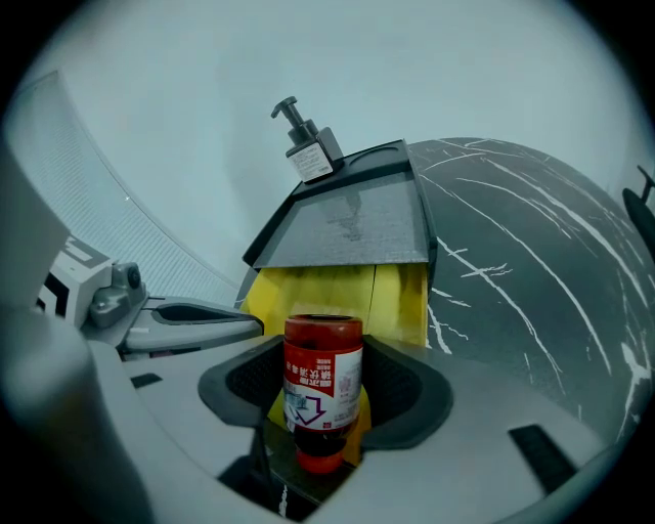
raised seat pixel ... No raised seat in view
box position in the image ... <395, 297>
